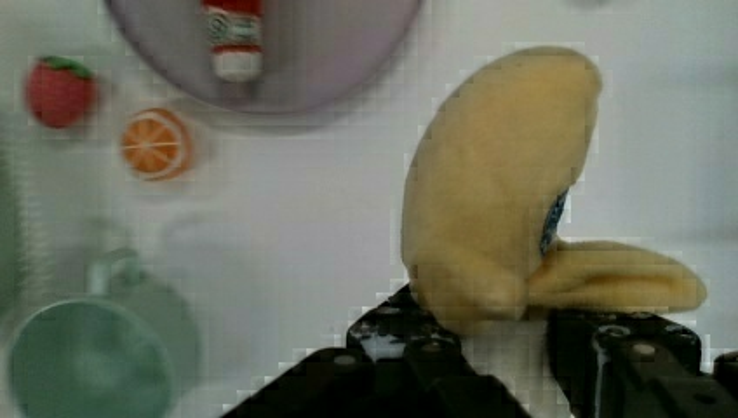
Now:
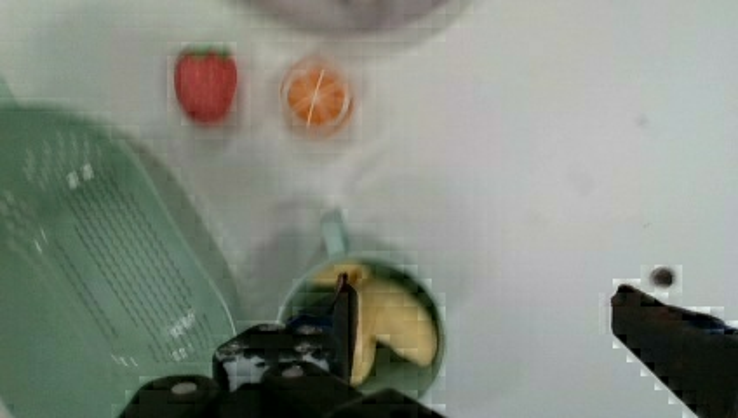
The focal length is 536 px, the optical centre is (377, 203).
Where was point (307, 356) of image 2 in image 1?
on the gripper
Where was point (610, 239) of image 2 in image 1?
out of view
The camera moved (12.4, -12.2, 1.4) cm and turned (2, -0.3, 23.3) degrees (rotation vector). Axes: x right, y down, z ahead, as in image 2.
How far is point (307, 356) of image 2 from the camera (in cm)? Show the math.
In image 1: it moves with the camera, so can't triangulate
Estimated depth ≈ 11.2 cm
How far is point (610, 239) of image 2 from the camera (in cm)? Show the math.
In image 1: out of view, so can't triangulate
Estimated depth ≈ 41.9 cm
